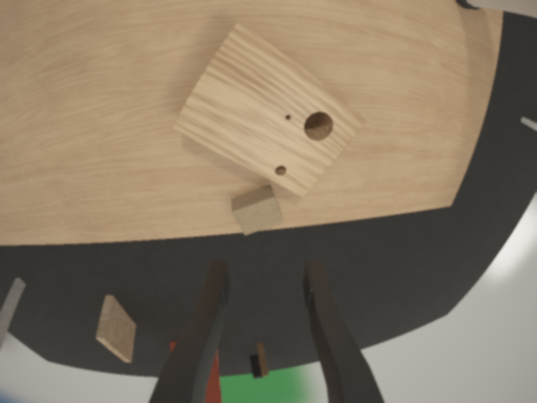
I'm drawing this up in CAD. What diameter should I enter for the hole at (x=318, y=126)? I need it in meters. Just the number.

0.036

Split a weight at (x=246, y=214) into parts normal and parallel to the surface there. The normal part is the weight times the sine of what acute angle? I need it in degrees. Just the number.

90

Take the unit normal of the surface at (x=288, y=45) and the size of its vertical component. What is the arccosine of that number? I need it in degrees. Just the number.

0

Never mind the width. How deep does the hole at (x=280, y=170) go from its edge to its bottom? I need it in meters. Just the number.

0.017

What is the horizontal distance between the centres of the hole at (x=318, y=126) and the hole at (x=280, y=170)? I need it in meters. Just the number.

0.070

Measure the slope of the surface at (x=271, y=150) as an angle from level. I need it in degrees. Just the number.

0

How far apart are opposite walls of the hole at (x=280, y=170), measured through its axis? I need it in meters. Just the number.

0.014

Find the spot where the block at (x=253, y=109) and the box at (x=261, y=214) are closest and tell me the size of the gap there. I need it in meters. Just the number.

0.026

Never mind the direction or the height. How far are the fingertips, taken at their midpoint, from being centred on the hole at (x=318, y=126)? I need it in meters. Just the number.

0.091

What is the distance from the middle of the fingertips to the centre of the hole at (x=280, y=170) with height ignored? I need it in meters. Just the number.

0.069

